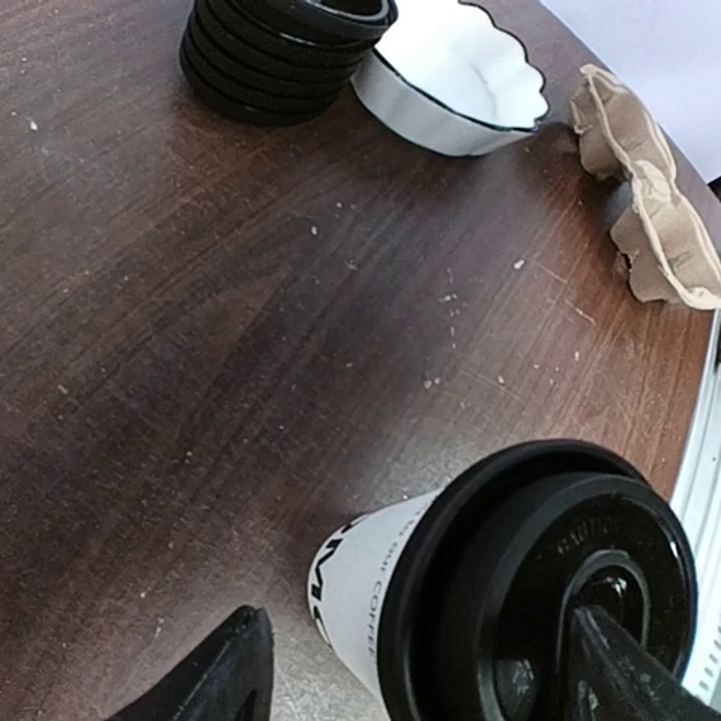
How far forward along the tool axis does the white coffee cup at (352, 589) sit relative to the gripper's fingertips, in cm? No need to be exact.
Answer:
3 centimeters
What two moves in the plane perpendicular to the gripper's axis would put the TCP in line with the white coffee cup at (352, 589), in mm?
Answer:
Left 18 millimeters, down 22 millimeters
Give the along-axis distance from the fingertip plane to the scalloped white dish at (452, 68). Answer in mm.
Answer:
306 millimeters
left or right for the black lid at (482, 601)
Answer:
Right
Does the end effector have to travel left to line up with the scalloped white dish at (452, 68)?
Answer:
No
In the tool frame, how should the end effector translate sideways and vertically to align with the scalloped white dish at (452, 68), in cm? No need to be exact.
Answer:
Right 2 centimeters, up 15 centimeters
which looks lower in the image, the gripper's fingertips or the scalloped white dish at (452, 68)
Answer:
The gripper's fingertips
